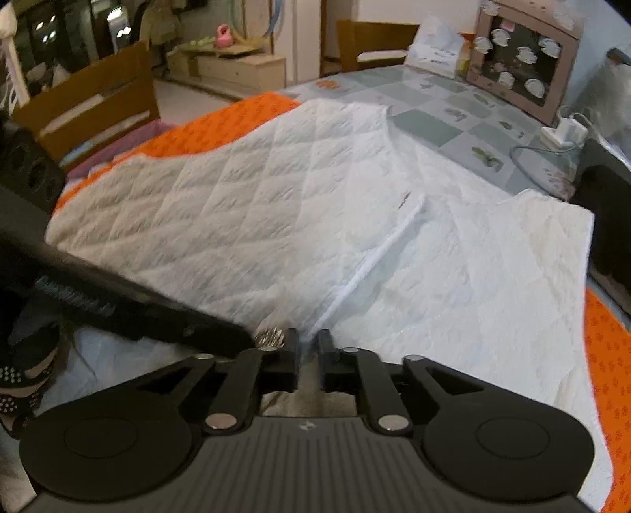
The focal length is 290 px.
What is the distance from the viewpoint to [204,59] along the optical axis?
8.627ft

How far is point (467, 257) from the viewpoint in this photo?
200 mm

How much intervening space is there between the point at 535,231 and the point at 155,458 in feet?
1.012

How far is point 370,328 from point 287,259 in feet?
0.232

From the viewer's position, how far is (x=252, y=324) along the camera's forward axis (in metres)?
0.165

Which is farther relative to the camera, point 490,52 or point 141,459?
point 490,52

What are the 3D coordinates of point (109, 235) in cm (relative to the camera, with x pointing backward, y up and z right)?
(-20.9, 2.5, -16.7)

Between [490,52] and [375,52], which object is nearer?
[490,52]

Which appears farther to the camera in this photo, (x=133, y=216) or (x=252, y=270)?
(x=133, y=216)

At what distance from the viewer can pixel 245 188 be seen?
0.246 m

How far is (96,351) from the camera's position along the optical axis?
15.2cm

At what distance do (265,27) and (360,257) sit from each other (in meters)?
3.110

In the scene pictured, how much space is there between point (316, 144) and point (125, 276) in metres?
0.216

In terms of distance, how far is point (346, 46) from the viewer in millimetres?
551

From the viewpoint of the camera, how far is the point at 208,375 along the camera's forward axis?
0.268ft

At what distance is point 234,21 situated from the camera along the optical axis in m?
2.339

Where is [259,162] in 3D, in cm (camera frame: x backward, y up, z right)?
(-26.7, 9.7, -4.5)

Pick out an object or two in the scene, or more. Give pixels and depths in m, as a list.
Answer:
- table (453, 114): 0.429 m
- orange mat (236, 118): 0.377 m
